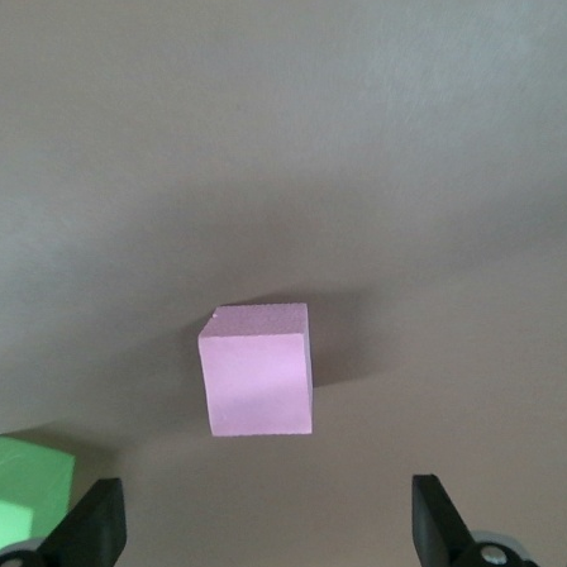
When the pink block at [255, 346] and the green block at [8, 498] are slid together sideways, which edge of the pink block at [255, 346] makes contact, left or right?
Left.
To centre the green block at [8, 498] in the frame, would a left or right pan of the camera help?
Left.
